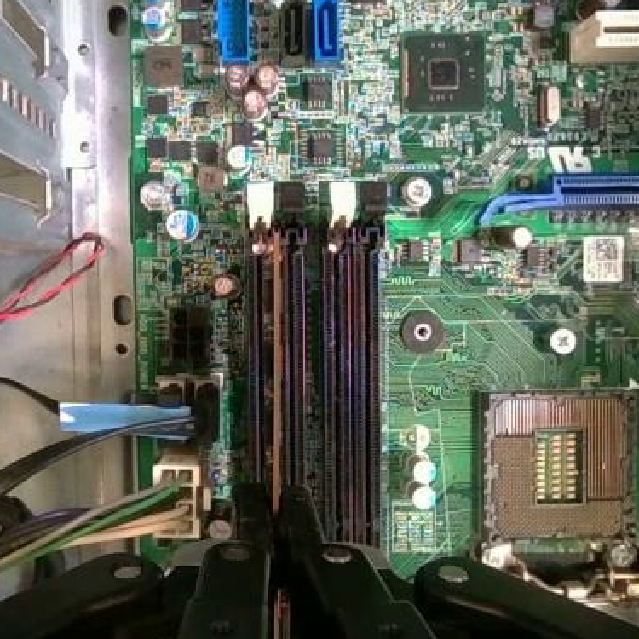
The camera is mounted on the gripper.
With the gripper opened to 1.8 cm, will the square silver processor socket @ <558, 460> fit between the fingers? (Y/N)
N.
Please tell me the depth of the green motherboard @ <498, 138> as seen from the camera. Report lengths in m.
0.187 m.
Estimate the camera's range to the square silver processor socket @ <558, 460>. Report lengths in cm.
18.9 cm.
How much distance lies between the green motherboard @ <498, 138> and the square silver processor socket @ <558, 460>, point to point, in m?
0.092 m.
